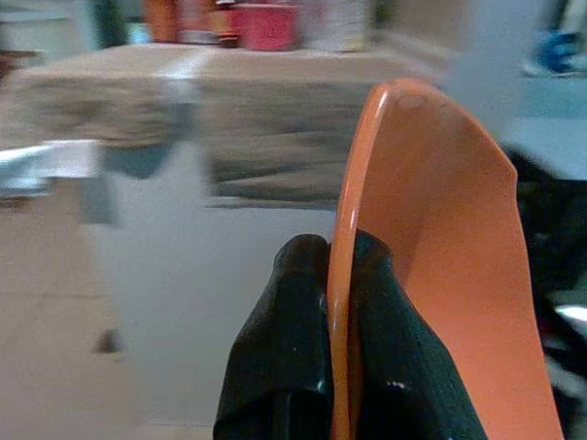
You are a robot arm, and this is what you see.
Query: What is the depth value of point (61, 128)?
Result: 52.3 cm
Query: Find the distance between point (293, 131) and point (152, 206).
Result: 24.8 cm
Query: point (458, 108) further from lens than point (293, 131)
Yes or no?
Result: no
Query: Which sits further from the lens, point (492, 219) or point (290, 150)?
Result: point (290, 150)
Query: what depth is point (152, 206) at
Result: 60.4 cm
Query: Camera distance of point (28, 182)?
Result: 52.6 cm
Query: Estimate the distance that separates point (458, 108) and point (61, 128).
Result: 54.1 cm
